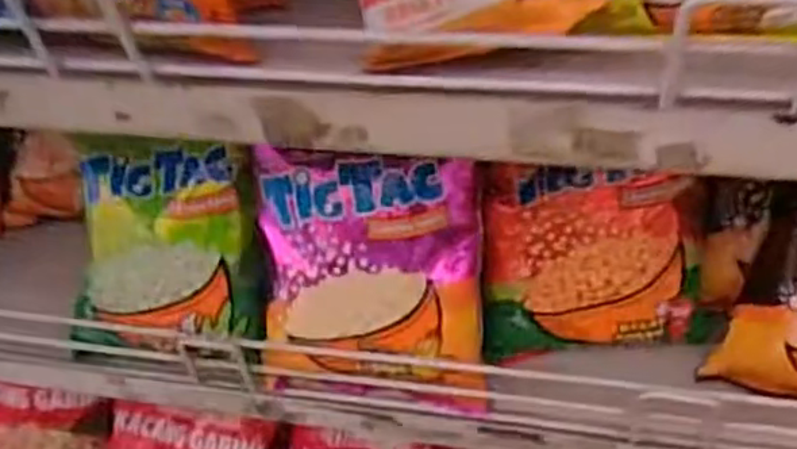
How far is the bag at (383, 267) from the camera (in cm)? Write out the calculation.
Endpoints: (373, 154), (373, 377)
True size ~ 11.5 cm
Size in the image = 377 - 154 = 223 px
Focal length ~ 790 px
Depth = focal length * true size / size in the image = 790 * 11.5 / 223 = 40.7 cm
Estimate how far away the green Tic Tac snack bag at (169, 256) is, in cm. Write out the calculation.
Endpoints: (169, 139), (169, 353)
True size ~ 11.5 cm
Size in the image = 353 - 139 = 214 px
Depth = focal length * true size / size in the image = 790 * 11.5 / 214 = 42.5 cm
